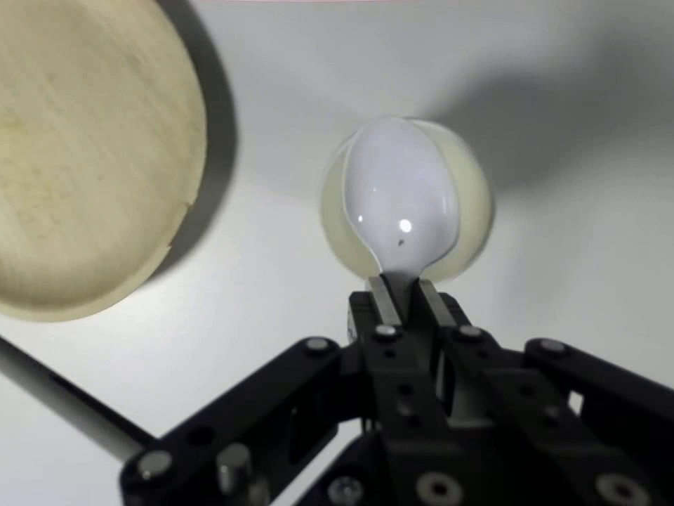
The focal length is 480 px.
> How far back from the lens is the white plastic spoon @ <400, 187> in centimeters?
17.3 cm, roughly.
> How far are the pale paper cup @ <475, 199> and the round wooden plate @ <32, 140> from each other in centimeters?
Looks like 29.2 cm.
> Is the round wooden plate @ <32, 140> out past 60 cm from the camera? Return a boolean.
False
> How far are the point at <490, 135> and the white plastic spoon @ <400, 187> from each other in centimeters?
14.5 cm
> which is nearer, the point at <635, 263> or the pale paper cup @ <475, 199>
The pale paper cup @ <475, 199> is nearer the lens.
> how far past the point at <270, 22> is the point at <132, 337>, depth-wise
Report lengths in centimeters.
By about 5.7 cm.
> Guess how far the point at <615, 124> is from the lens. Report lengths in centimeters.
Looks like 28.5 cm.
